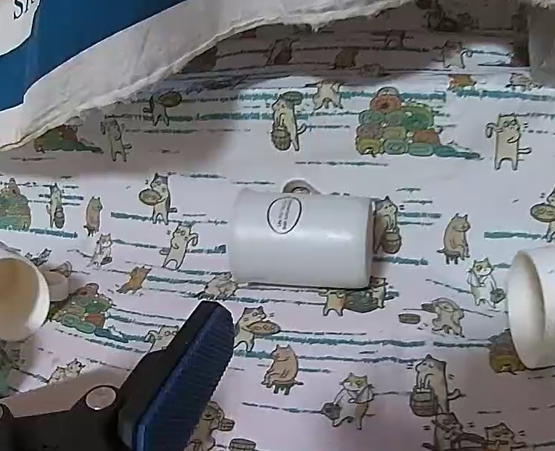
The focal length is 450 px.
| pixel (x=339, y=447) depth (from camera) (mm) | 246 |
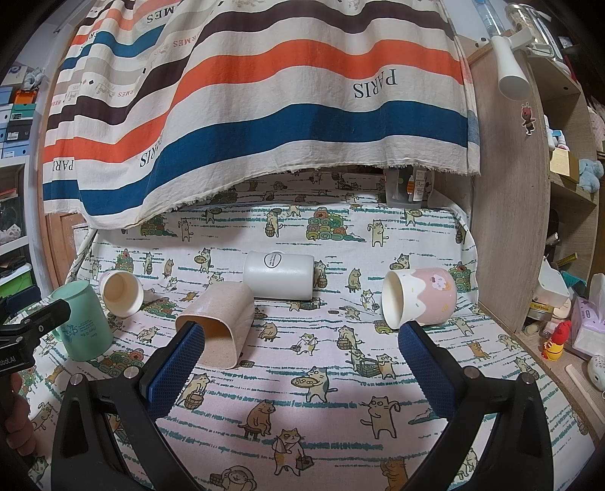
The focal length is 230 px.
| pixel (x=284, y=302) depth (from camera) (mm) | 385 |
